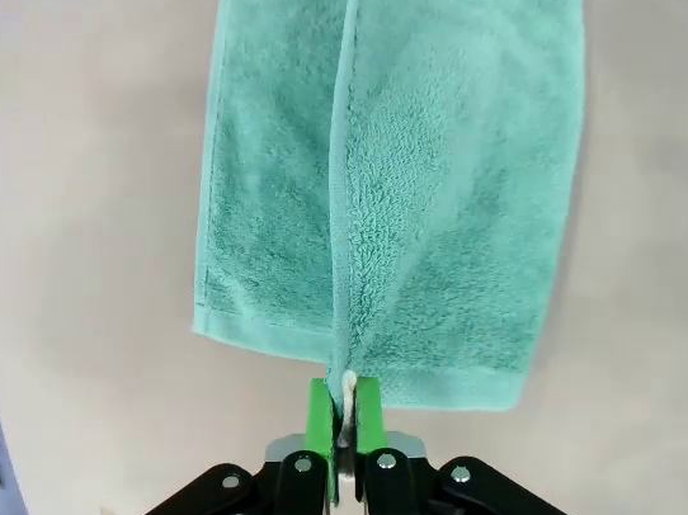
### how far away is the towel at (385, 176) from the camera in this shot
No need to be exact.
21 centimetres

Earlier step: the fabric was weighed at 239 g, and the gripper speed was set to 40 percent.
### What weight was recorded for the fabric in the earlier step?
The recorded weight of the fabric was 239 g.

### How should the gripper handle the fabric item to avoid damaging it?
The gripper should hold the fabric firmly by its hemmed edge and move it slowly so that it neither slips nor snags.

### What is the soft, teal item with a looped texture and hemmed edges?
It is a terry cloth towel.

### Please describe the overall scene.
A teal towel lies partly folded over itself on a pale, plain surface. A black gripper with bright green fingertips reaches in from the bottom of the view and is positioned at the towel's lower edge.

